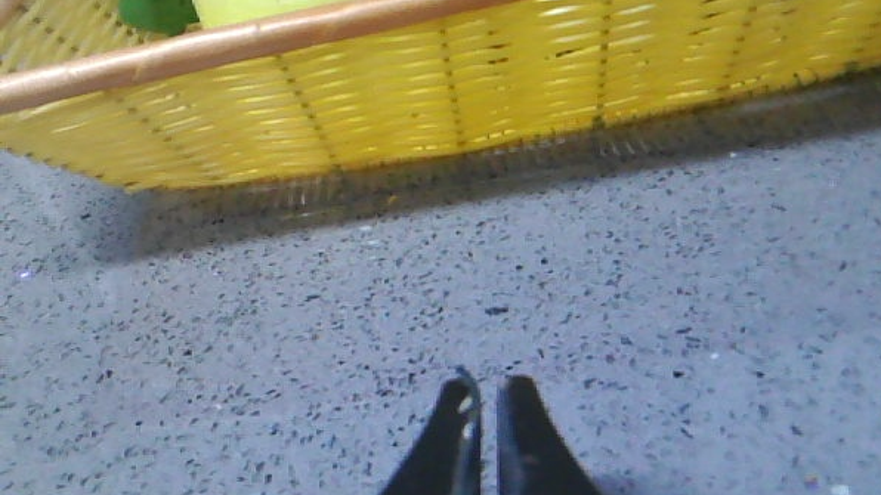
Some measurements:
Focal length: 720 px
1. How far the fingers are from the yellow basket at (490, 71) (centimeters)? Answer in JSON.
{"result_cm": 12.0}
